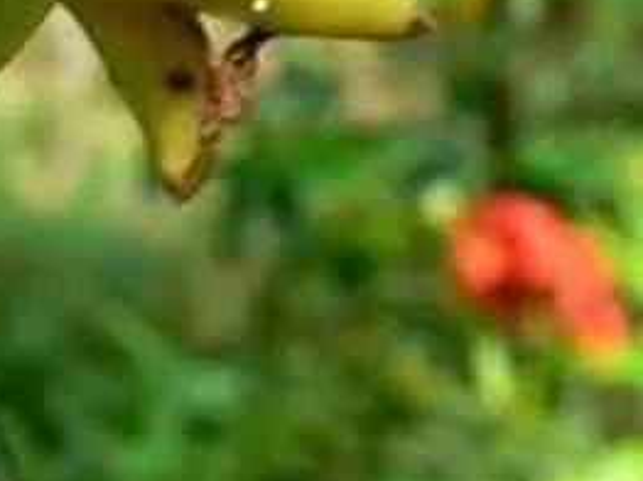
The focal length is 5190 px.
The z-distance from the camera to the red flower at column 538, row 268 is 104.8 cm.
